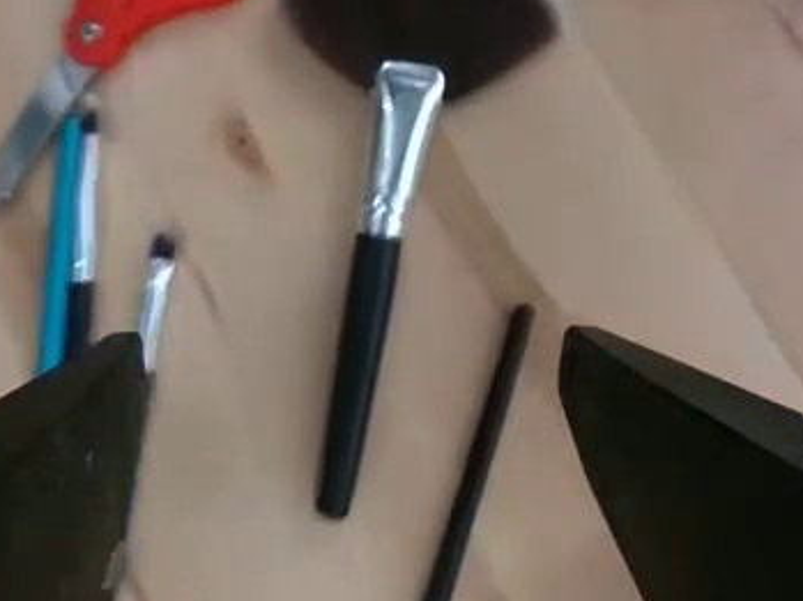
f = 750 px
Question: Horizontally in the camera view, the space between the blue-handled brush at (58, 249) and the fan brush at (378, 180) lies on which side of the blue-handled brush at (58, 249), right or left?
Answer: right

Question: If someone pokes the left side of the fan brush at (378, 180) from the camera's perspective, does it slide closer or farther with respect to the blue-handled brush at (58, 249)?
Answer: farther

